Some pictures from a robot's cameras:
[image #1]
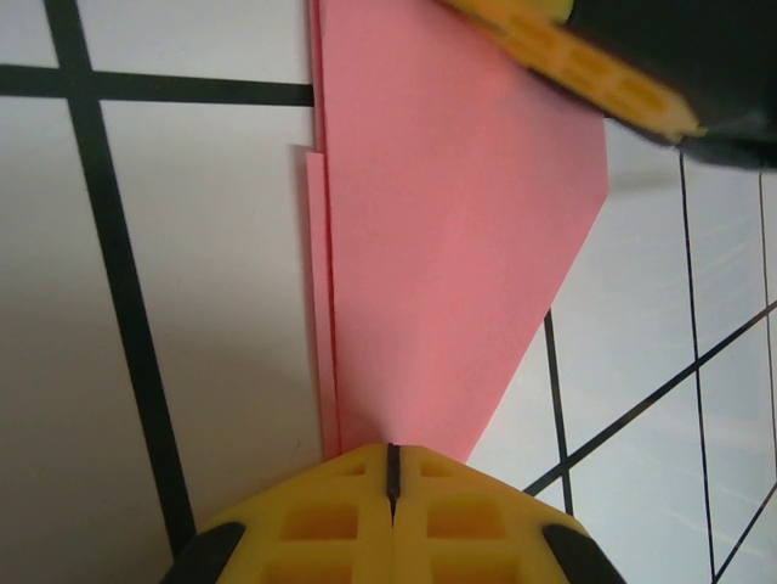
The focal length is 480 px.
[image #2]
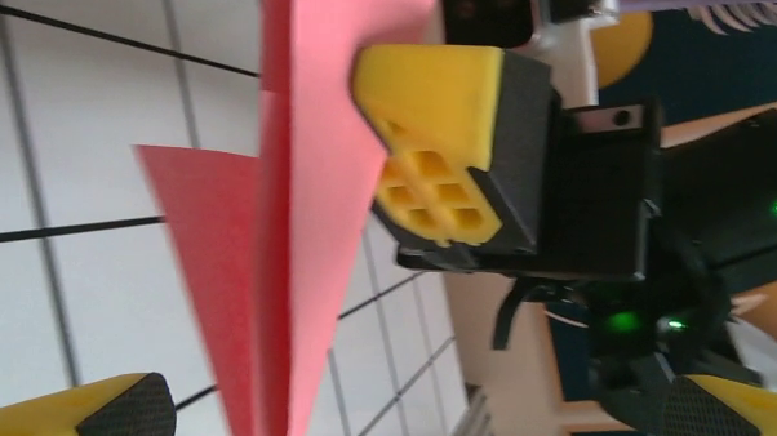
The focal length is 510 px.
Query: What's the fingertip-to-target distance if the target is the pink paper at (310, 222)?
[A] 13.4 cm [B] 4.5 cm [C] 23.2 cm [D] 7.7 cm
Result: [B] 4.5 cm
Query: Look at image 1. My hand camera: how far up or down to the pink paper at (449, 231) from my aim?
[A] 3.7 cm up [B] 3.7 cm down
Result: [A] 3.7 cm up
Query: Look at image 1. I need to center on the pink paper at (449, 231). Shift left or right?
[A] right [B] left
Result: [A] right
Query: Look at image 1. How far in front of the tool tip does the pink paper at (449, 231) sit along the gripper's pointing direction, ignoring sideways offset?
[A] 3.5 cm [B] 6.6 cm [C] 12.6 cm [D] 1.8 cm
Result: [A] 3.5 cm
